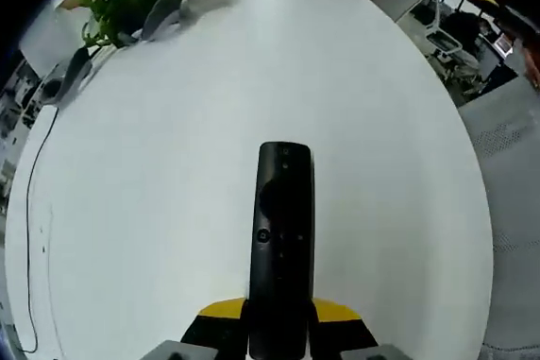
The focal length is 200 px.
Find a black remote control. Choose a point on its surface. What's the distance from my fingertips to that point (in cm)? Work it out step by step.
Where the fingertips would meet: pixel (276, 277), depth ≈ 12.4 cm
Black remote control: pixel (281, 278), depth ≈ 10.8 cm
Ahead = object depth - fingertip depth = 10.8 - 12.4 = -1.6 cm
Right of the fingertips ≈ 0.4 cm
Down from the fingertips ≈ -0.6 cm
Total distance = √(ahead² + right² + down²) = √((-1.6)² + 0.4² + (-0.6)²) = 1.8 cm
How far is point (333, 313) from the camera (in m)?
0.085
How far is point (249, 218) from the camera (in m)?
0.139
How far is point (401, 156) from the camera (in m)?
0.155
